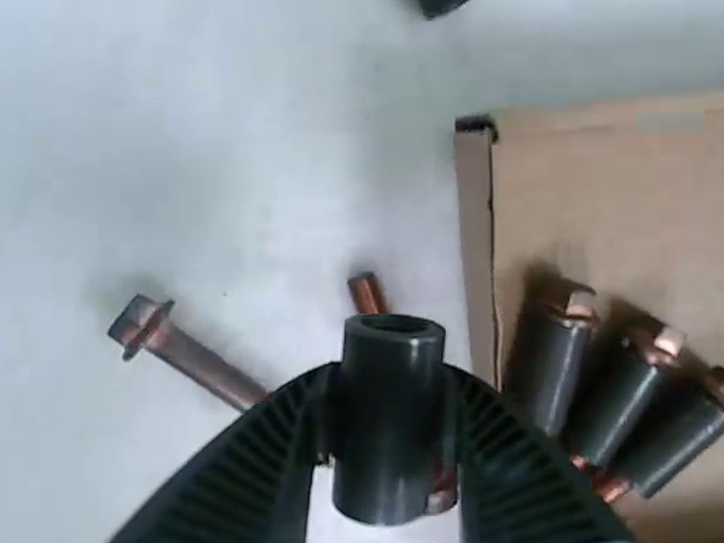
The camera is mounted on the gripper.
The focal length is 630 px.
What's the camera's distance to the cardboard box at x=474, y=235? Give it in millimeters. 178 mm
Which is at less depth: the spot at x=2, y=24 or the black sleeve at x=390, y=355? the black sleeve at x=390, y=355
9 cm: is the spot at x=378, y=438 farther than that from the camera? yes
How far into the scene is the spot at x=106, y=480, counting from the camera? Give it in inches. 7 in
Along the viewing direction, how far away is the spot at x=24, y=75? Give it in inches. 6 in
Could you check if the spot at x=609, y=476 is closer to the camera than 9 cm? no
